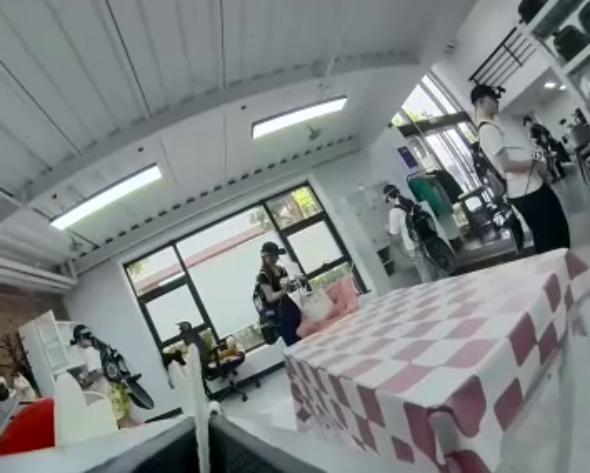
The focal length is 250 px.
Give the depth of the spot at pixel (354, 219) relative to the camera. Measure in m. 4.04
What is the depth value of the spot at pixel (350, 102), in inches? 150
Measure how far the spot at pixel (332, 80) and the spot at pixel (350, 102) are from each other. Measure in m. 0.79
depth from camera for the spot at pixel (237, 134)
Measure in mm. 3053
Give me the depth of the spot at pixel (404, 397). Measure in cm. 35
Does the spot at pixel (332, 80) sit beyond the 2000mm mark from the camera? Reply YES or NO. YES
